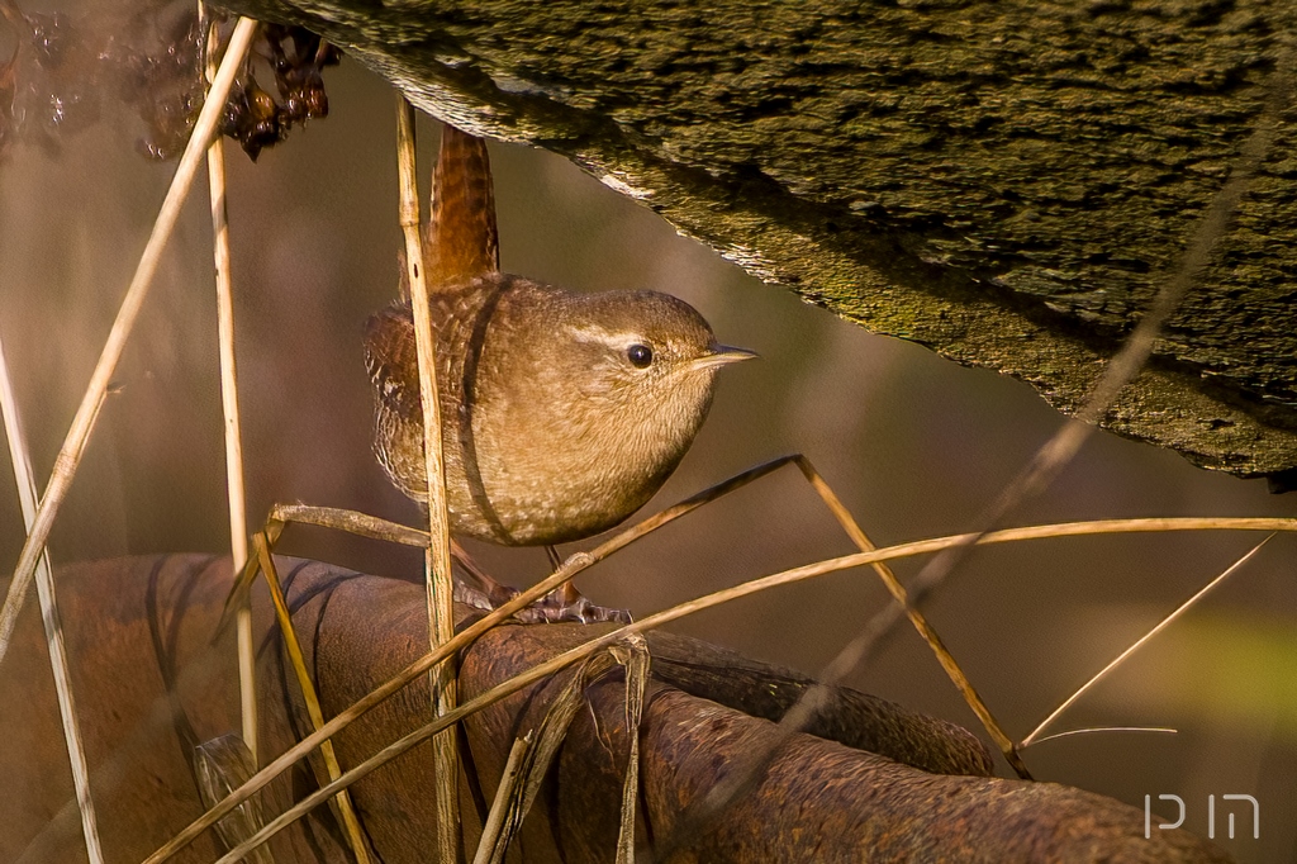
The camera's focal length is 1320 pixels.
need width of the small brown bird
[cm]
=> 5.7 centimeters
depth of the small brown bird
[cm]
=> 23.4 centimeters
